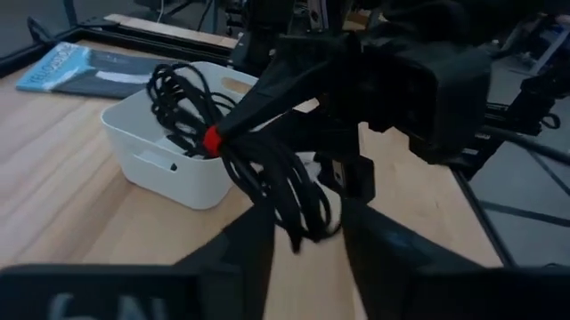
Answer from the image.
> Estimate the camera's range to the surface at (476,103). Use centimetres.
approx. 14.7 cm
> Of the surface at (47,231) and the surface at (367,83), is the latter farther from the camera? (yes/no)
no
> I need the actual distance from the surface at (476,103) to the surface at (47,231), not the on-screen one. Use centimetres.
approx. 36.2 cm
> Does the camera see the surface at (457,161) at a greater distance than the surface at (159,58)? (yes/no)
no
